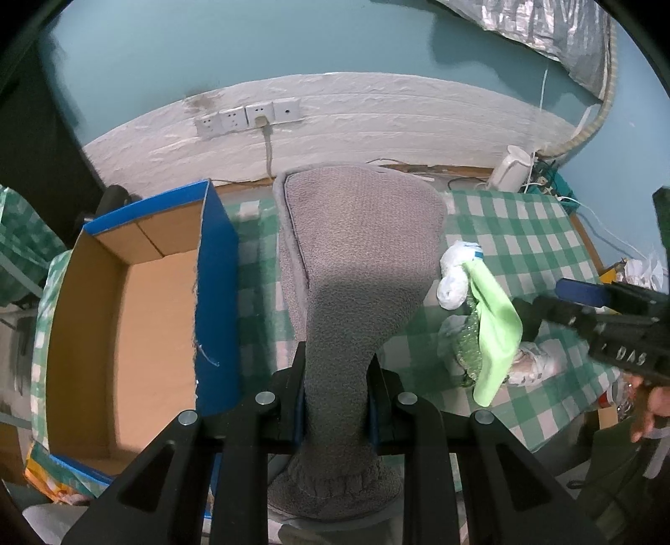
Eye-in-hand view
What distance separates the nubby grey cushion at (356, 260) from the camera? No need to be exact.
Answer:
108 mm
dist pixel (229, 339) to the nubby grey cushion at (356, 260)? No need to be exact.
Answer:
184 mm
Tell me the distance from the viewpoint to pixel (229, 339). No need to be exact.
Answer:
237 mm
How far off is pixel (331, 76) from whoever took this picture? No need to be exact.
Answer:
573 mm
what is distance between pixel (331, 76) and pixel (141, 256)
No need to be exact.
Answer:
680 mm
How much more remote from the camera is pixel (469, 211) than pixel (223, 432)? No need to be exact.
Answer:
295 mm
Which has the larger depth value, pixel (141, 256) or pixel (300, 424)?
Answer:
Pixel (141, 256)
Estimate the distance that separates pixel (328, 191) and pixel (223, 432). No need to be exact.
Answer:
126 mm
